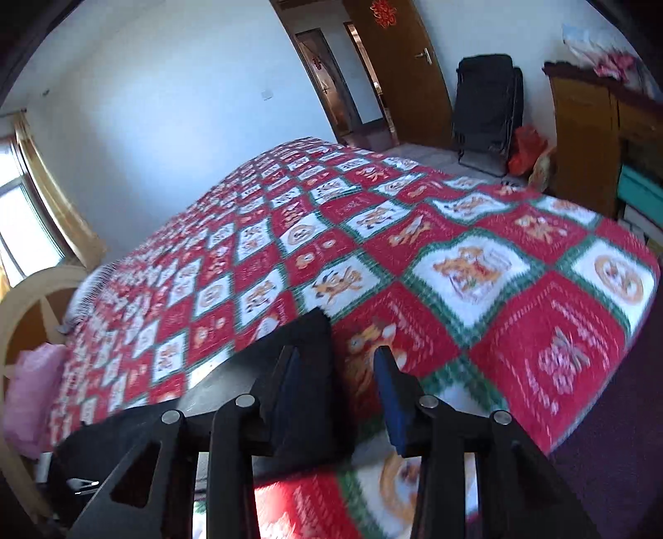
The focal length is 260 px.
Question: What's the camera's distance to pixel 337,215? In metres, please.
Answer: 0.406 m

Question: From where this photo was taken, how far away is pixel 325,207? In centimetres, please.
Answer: 45.2 cm

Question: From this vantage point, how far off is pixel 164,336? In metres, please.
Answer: 0.378 m

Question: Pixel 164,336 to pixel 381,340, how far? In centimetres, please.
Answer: 40.1 cm

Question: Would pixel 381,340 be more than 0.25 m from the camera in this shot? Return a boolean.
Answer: False

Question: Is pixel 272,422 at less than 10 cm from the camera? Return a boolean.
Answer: True

